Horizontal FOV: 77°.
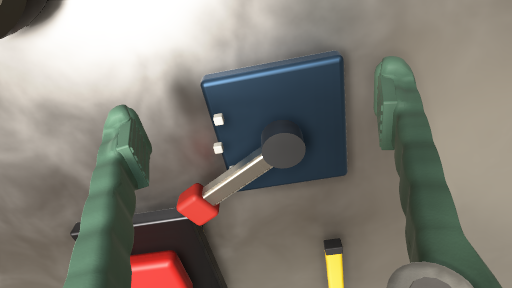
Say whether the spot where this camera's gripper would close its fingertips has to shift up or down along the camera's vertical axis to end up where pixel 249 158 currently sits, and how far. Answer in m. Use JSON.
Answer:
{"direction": "down", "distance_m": 0.030}

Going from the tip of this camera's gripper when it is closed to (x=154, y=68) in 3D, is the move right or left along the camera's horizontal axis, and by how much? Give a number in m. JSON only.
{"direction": "left", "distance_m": 0.065}

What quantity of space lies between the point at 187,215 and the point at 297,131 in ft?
0.328

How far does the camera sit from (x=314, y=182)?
0.868 feet

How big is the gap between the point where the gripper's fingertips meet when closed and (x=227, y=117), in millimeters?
40

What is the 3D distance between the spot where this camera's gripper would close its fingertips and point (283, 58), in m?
0.048

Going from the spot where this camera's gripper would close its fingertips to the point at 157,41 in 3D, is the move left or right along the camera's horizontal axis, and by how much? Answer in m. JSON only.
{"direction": "left", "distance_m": 0.060}

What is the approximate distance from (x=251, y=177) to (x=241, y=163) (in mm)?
12

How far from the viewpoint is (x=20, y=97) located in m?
0.217

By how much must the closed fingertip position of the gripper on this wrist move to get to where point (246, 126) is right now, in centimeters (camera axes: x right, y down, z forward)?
(-0.6, 0.8, 4.0)

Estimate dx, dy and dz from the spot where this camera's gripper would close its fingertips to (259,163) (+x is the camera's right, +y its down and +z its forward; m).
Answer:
(0.003, 0.033, 0.034)

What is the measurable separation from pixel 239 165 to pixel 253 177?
0.041ft

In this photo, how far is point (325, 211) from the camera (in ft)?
0.932

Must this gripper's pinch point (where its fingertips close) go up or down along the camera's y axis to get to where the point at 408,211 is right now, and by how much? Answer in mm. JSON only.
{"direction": "down", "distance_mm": 40}

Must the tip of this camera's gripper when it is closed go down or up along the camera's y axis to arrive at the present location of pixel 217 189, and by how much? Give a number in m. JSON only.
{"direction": "down", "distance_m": 0.052}

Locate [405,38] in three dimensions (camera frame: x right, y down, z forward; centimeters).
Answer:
(9.3, -6.5, 19.8)

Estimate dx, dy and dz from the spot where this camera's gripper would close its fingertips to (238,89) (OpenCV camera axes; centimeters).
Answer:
(-1.1, -1.4, 2.4)

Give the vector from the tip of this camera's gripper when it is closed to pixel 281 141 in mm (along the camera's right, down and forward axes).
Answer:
(16, 19, 24)

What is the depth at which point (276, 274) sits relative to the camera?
1.106 ft

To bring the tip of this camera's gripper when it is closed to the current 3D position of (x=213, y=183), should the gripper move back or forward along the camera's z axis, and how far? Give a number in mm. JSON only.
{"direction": "forward", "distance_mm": 50}
